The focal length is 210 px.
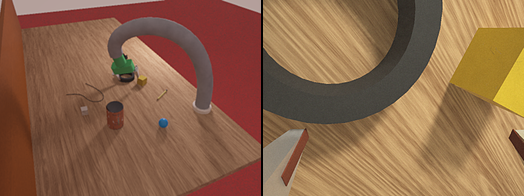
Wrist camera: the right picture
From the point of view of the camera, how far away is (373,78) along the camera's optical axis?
11.0 cm

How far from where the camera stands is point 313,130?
124 mm

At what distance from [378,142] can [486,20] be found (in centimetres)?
11.0

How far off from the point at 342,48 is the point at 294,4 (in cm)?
3.1

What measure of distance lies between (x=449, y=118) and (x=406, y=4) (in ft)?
0.287

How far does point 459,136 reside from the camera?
0.163 metres

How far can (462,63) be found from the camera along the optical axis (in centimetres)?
14.0

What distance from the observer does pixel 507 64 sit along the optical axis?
0.357ft

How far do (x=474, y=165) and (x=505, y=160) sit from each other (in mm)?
34

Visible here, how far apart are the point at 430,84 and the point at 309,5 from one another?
86 millimetres

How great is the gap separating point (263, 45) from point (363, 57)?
0.051m

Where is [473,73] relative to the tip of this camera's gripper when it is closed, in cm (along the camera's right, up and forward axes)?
(4.1, 3.3, 2.2)

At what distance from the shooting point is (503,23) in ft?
0.471

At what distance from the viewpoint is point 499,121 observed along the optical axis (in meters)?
0.172

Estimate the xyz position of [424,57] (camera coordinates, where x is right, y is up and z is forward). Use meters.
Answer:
(0.016, 0.021, 0.106)

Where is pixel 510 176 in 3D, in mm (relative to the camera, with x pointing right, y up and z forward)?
(113, -75, 200)

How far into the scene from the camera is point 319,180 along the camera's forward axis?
136 mm

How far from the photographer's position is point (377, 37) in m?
0.119

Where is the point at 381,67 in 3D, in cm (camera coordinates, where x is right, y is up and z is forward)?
(-0.7, 1.8, 11.7)
